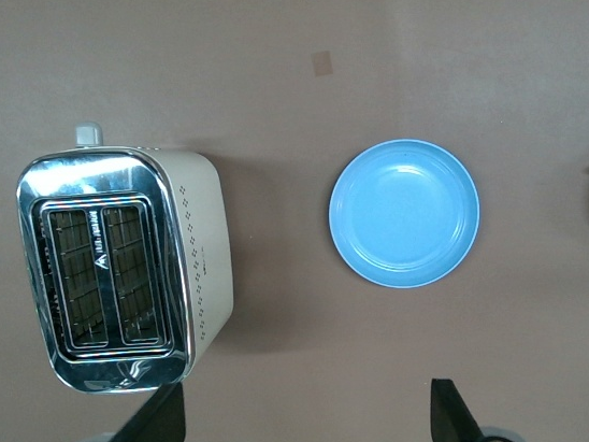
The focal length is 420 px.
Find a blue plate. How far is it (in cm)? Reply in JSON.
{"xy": [403, 212], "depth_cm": 56.6}
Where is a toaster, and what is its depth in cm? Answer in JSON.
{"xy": [124, 230], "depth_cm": 41.4}
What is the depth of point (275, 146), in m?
0.56
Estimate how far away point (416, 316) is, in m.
0.60
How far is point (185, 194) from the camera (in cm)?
42.8
